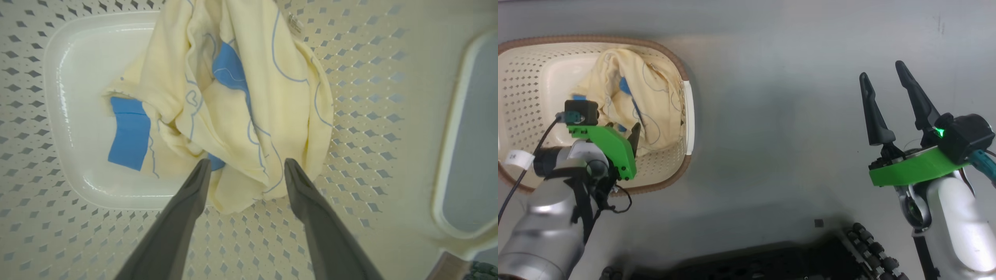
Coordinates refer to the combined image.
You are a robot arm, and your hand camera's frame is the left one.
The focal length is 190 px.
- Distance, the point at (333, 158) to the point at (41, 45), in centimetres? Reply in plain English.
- Measured in 3D, the distance from the point at (333, 158) to the point at (41, 45) is 26.7 cm.
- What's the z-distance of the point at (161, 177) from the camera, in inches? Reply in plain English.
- Seen from the camera, the point at (161, 177) lies at a depth of 7.9 in.
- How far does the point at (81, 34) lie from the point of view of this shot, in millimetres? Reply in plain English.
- In camera coordinates, the point at (81, 34) has a depth of 161 mm.
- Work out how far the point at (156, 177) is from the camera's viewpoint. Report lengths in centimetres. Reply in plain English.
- Measured from the camera, the point at (156, 177) is 20.3 cm away.
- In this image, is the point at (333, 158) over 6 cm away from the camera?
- yes
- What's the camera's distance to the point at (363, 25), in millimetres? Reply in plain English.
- Looking through the camera, the point at (363, 25) is about 110 mm away.
